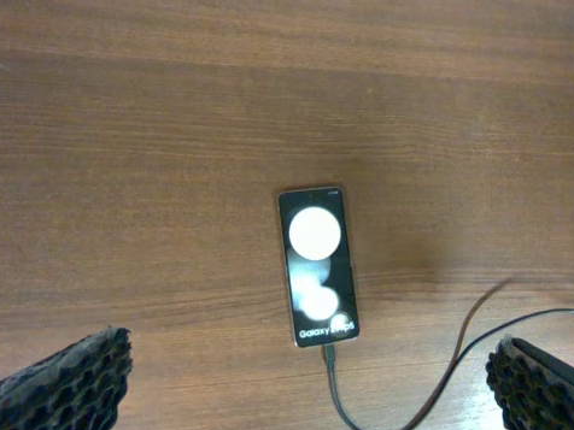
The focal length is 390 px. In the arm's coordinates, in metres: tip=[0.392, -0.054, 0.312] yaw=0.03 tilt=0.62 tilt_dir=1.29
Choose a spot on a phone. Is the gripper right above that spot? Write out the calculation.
Phone: at (314, 230)
Spot straight below the gripper: (251, 288)
Gap right in the picture ≈ 0.064 m
Gap up in the picture ≈ 0.062 m
Picture right, in the arm's axes = (cos(yaw), sin(yaw)) = (cos(0.03), sin(0.03)) = (1.000, 0.030)
Picture up, in the arm's axes = (-sin(yaw), cos(yaw)) = (-0.030, 1.000)
Move = gap right · picture right + gap up · picture up = 0.064 · (1.000, 0.030) + 0.062 · (-0.030, 1.000) = (0.062, 0.064) m
Target = tip + move = (0.392, -0.054) + (0.062, 0.064) = (0.454, 0.010) m
Length of the move = √(0.062² + 0.064²) = 0.089 m
Lined up (within 0.02 m)? 0.089 ≥ 0.02, so no
